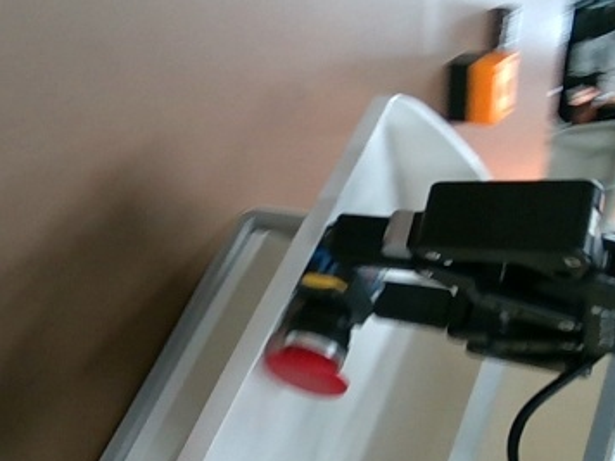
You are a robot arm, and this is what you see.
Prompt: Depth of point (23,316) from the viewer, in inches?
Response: approximately 14.0 inches

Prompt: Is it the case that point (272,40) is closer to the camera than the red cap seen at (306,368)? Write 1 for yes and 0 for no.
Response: 0

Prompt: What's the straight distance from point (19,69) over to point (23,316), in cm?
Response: approximately 13.0 centimeters

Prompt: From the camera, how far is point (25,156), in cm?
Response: approximately 34.2 centimeters

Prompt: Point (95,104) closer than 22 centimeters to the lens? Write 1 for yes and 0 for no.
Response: 0

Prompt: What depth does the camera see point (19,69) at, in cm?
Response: approximately 33.2 centimeters

